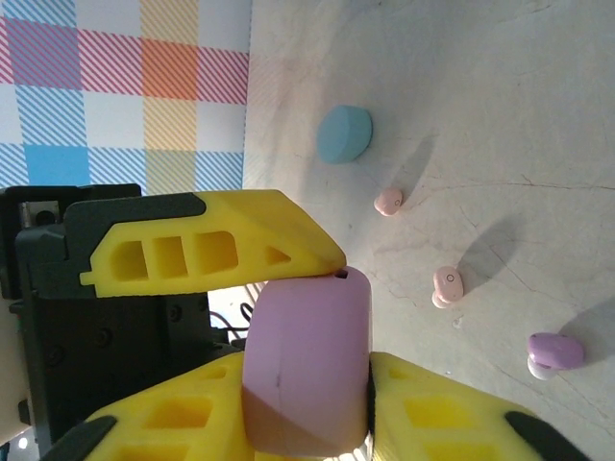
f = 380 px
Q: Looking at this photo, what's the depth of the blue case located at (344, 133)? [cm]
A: Approx. 29.6 cm
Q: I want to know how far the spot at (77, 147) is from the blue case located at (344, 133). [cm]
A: Approx. 51.3 cm
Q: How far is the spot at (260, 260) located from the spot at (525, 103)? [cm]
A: Approx. 16.4 cm
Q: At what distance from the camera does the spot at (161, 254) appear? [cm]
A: Approx. 9.6 cm
